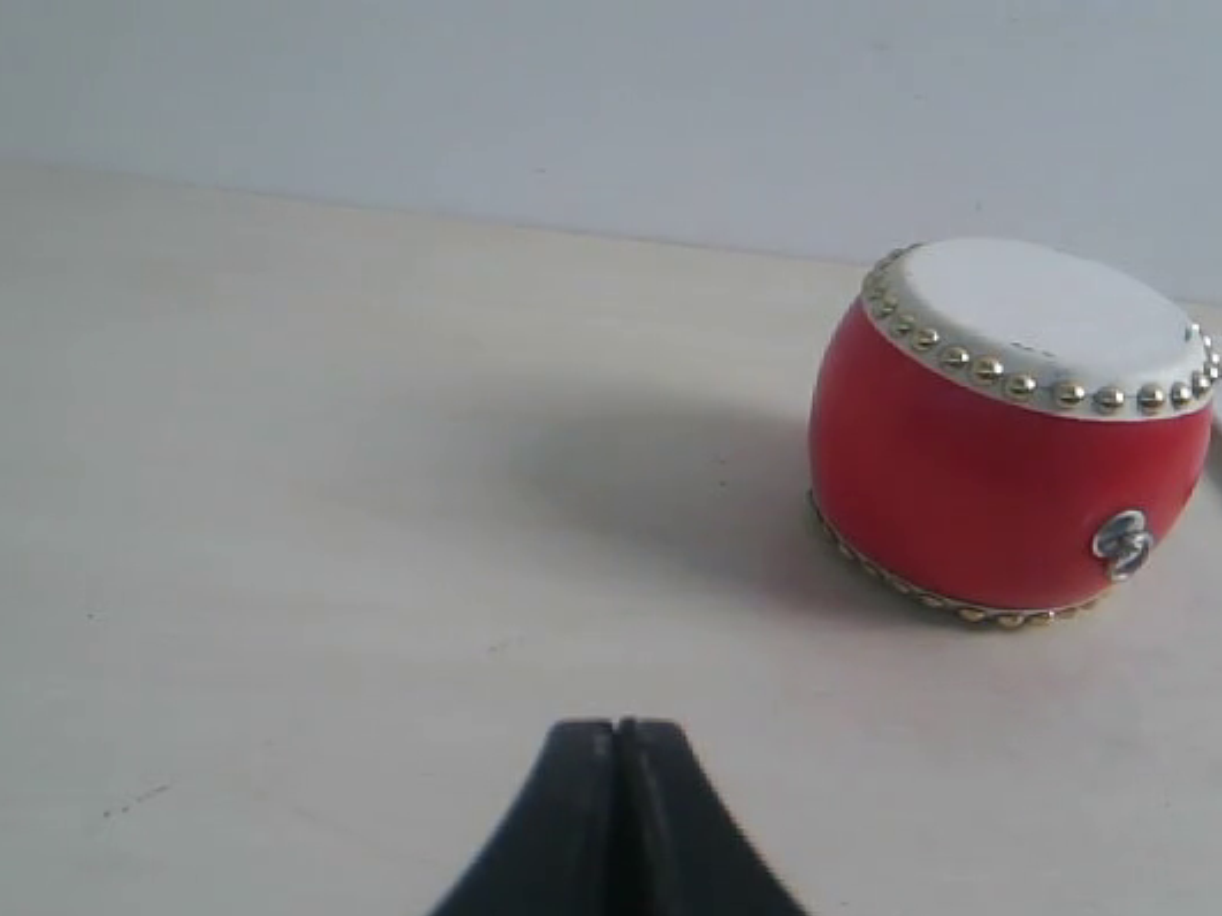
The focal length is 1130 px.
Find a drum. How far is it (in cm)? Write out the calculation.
Position in the image: (1011, 424)
Edges: (828, 351), (1181, 508)
Size in pixels = √((1181 − 828)² + (508 − 351)²) = 386 px
Actual size ≈ 12.9 cm
Depth = focal length × actual size / size in pixels = 1130 × 12.9 / 386 = 37.8 cm
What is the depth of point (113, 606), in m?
0.371
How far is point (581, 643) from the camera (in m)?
0.382
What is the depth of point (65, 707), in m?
0.336
